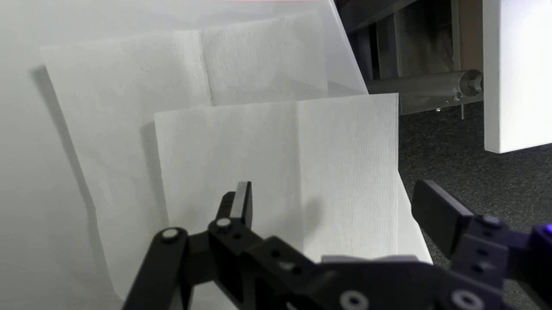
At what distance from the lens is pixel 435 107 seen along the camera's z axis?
786 millimetres

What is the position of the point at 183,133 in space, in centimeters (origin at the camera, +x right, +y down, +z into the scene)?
(-5.3, -1.3, 17.9)

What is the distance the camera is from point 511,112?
14.45 inches

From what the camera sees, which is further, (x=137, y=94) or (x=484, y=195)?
(x=484, y=195)

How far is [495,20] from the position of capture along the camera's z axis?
346mm

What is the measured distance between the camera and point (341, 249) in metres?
0.21

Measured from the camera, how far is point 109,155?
0.599 feet

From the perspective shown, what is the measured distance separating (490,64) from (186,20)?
1.230ft

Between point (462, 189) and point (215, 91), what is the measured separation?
1.30m

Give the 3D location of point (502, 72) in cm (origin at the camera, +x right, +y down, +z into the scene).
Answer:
(27.7, -9.8, 35.5)

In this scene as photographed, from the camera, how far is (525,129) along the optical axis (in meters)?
0.37

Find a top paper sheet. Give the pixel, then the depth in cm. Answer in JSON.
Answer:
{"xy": [233, 147], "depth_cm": 18.5}

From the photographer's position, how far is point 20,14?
0.16 meters

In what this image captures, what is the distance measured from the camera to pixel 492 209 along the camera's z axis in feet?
3.99

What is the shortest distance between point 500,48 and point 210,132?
36.8 cm

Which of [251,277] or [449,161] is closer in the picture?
[251,277]

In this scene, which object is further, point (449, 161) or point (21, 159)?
point (449, 161)
